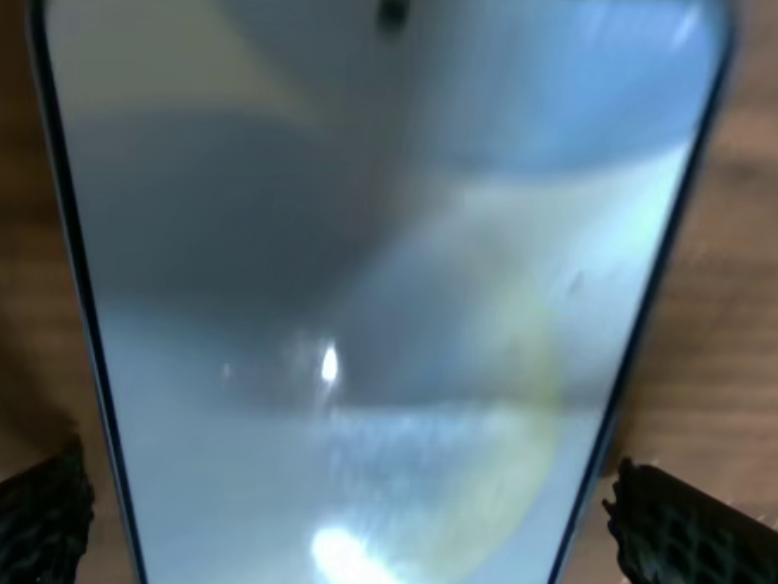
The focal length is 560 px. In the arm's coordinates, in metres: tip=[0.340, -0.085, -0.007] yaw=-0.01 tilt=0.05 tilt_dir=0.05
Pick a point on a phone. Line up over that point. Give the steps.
Phone: at (376, 159)
Going straight down, the gripper lands at: (350, 469)
Offset right in the image ≈ 0.002 m
Offset up in the image ≈ 0.055 m
Image right, in the arm's axes = (cos(yaw), sin(yaw)) = (cos(-0.01), sin(-0.01)) = (1.000, -0.010)
Image up, in the arm's axes = (-sin(yaw), cos(yaw)) = (0.010, 1.000)
Move = offset right · image right + offset up · image up = 0.002 · (1.000, -0.010) + 0.055 · (0.010, 1.000) = (0.003, 0.055) m
New position = tip + move = (0.340, -0.085) + (0.003, 0.055) = (0.343, -0.030) m
Length of the move = √(0.003² + 0.055²) = 0.055 m
Lined up already (within 0.02 m)? 0.055 ≥ 0.02, so no
